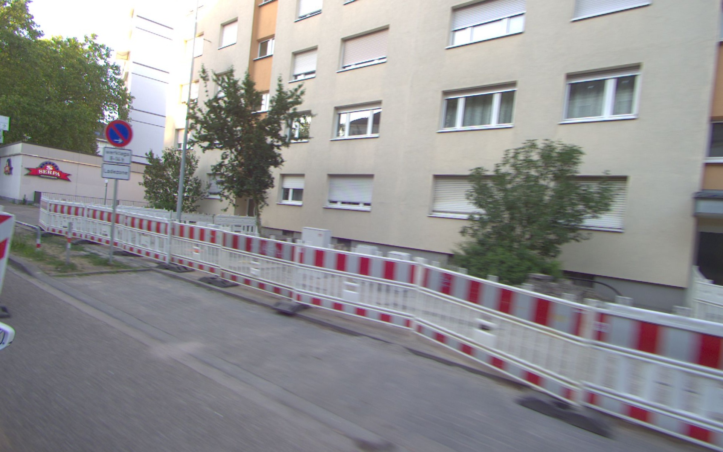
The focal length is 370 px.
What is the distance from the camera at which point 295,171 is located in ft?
55.4

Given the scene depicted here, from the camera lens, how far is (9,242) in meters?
4.61

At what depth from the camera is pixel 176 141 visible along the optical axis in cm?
2408

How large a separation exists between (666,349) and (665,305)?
7.57m

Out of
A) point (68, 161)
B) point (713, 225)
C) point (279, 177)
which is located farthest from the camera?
point (68, 161)

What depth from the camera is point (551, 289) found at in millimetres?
7122

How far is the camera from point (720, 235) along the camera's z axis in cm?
891

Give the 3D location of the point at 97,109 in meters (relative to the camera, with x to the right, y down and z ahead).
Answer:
(-29.97, -13.78, 41.94)

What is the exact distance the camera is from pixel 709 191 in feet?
28.6

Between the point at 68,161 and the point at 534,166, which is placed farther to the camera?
the point at 68,161

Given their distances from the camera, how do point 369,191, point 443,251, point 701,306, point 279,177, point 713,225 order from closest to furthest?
1. point 701,306
2. point 713,225
3. point 443,251
4. point 369,191
5. point 279,177

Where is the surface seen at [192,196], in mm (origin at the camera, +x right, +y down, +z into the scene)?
(-9430, -2084, 20525)

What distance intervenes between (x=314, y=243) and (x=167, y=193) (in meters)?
13.7

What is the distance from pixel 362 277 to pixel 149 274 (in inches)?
212

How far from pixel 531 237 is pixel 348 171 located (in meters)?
7.89

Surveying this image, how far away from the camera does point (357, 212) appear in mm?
14645

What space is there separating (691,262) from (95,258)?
14.7 meters

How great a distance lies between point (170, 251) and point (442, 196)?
332 inches

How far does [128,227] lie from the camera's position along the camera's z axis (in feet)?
30.7

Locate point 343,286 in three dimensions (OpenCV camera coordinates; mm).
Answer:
(-456, 1141, 8713)

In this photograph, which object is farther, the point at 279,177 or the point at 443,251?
the point at 279,177

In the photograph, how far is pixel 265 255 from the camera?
21.4 feet
